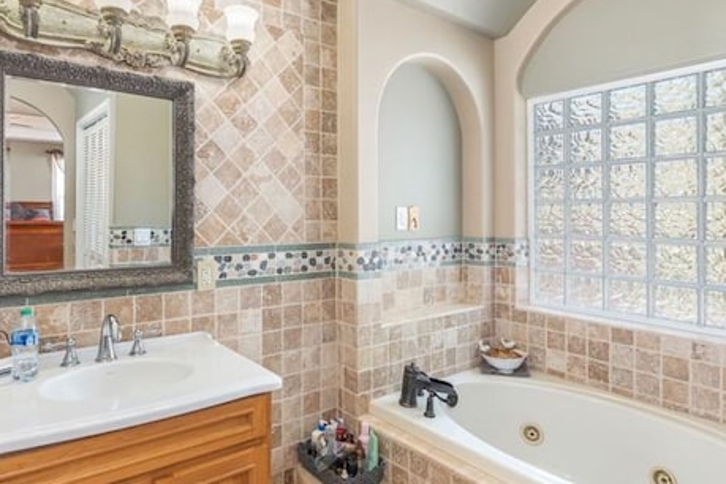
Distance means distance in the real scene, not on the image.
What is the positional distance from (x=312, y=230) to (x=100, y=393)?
1084mm

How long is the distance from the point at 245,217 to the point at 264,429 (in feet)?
2.87

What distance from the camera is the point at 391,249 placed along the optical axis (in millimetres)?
2579

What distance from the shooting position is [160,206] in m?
1.75

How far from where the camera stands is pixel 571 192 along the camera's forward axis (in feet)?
8.89

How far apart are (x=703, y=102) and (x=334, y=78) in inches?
65.9

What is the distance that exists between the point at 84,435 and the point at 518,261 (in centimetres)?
234

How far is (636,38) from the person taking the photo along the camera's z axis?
7.59 ft

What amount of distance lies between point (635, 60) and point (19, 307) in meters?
2.77

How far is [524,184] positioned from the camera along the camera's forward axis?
2827mm

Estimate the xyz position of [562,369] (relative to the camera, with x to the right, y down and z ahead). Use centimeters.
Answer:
(104, 67, 264)

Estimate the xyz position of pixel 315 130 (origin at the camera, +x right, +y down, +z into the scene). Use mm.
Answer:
(-229, -529, 2189)

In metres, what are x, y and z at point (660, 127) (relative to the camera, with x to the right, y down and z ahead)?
(1.42, -0.56, 2.37)

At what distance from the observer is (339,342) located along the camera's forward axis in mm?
2315

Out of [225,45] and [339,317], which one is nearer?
[225,45]

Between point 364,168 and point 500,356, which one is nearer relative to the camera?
point 364,168

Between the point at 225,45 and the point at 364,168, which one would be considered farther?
the point at 364,168

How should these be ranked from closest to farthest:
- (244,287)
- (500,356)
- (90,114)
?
(90,114) → (244,287) → (500,356)

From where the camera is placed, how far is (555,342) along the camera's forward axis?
267cm

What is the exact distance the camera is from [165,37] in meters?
1.68

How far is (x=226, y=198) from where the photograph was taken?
1.91m

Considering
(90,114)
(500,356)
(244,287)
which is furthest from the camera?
(500,356)

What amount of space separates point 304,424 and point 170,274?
3.19 feet
